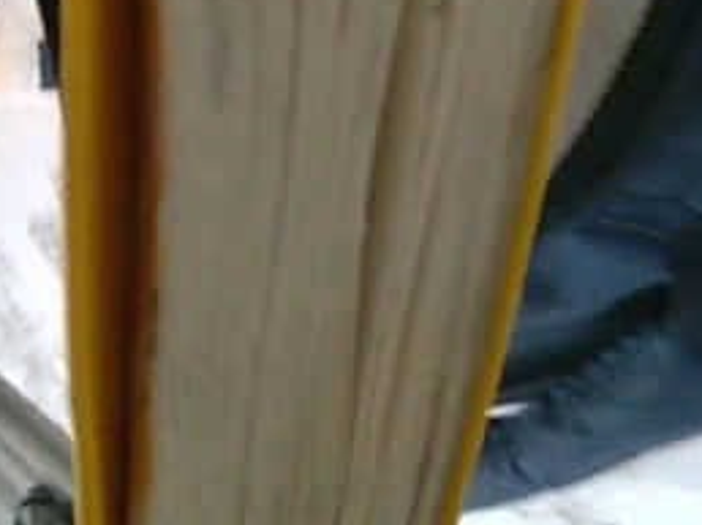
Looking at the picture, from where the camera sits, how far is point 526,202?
0.05m

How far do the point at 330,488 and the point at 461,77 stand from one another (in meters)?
0.02

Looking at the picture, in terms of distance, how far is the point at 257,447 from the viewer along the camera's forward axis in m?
0.05

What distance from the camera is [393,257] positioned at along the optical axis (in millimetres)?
51

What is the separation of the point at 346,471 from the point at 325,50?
0.83 inches

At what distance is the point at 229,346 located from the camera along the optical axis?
0.05 meters

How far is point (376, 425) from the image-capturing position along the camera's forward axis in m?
0.05

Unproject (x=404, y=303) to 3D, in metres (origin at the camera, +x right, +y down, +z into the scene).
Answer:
(0.002, 0.002, 0.052)

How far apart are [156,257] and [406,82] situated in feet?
0.05

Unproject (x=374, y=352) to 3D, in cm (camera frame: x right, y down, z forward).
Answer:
(0.1, 0.4, 5.3)

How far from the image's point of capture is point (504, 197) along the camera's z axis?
0.169 feet

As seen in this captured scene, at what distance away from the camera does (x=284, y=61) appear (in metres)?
0.05

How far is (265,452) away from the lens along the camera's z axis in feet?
0.17

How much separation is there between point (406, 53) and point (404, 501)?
23 mm

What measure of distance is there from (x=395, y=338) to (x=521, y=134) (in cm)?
1.1

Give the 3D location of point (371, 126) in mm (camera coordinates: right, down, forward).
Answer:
(1, -6, 49)

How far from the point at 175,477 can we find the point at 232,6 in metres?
0.02

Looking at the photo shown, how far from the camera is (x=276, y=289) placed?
0.05m
